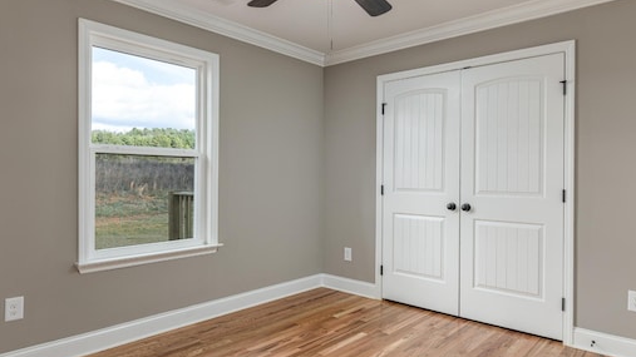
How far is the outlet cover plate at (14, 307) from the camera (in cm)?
249.0
